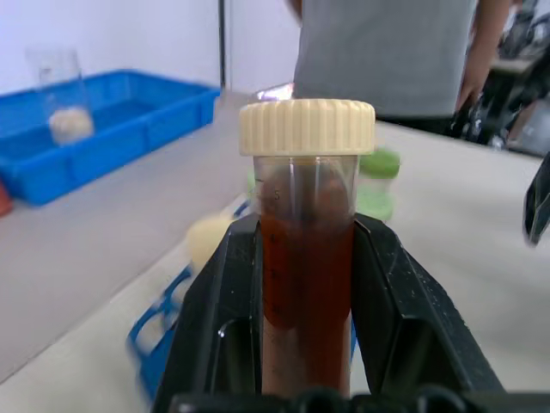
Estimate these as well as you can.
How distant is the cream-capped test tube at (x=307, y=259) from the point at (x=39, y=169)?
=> about 15.5 inches
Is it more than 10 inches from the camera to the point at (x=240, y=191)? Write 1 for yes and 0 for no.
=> 1
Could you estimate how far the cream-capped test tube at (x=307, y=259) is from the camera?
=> about 3.2 inches
